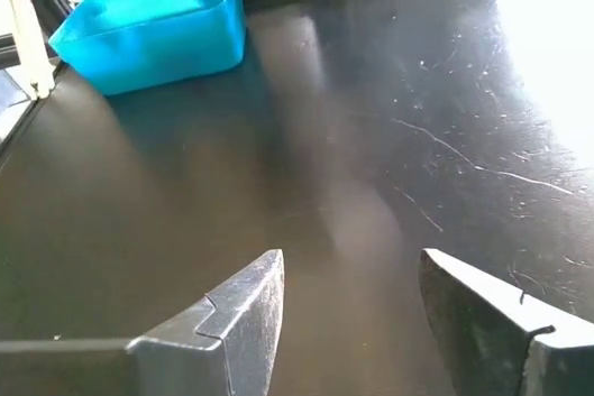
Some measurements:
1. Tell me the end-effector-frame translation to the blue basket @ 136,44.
left by 19.6 cm, then up by 7.7 cm, then forward by 29.0 cm
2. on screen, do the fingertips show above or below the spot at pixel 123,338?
above
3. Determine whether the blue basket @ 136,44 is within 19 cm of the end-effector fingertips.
no
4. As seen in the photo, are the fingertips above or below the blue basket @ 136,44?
below
